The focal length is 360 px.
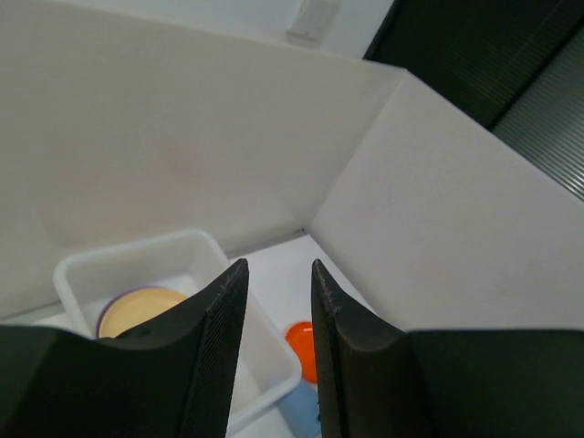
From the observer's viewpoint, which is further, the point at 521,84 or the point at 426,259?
the point at 521,84

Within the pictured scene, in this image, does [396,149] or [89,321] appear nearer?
[89,321]

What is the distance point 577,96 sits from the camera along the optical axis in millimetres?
1881

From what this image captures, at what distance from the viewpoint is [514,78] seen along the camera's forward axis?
2.066 meters

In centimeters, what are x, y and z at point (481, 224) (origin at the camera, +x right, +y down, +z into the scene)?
(42.3, 0.4, 79.5)

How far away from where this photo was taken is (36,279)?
61.8cm

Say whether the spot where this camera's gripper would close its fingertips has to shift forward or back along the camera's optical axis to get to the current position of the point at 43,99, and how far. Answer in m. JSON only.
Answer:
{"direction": "forward", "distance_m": 0.271}

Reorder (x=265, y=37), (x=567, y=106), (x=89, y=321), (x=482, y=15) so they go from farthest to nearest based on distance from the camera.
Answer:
(x=482, y=15), (x=567, y=106), (x=89, y=321), (x=265, y=37)

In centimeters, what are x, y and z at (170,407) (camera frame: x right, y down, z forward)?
(-2.1, 3.2, 6.2)

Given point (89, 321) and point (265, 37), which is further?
point (89, 321)

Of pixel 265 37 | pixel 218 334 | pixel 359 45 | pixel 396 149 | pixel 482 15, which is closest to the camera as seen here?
pixel 218 334

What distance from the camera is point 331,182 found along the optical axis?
104.6 centimetres

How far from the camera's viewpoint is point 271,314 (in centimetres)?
87.2

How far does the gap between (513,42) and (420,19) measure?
0.624 meters

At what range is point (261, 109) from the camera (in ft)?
2.146

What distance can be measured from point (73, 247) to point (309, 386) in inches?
20.17

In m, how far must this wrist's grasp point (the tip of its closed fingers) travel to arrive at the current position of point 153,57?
0.429

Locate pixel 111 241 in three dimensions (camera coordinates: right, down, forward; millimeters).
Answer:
(-338, 36, 668)

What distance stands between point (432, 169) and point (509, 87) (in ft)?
5.586

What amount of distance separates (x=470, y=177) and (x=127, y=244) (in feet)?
2.421

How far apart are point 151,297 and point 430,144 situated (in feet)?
2.325

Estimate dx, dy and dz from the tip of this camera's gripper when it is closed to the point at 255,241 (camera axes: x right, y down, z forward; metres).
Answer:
(-0.097, 0.038, 0.875)

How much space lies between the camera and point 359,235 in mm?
1041

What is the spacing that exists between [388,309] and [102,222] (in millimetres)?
764

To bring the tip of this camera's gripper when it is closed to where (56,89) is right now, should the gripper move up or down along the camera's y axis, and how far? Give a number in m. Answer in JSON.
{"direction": "up", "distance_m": 0.174}

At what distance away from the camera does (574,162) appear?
6.360ft

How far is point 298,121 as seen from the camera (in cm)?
74.5
